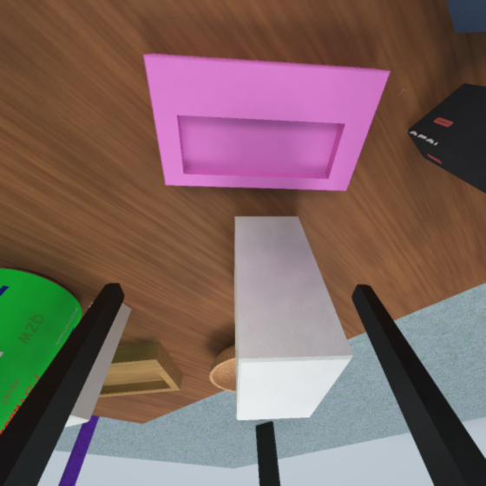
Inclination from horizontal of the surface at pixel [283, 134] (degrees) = 0
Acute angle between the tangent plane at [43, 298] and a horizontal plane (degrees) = 90
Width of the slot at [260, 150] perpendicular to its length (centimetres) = 2
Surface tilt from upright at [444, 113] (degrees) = 0
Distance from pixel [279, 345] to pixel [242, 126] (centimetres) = 8
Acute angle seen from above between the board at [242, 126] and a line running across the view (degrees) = 3
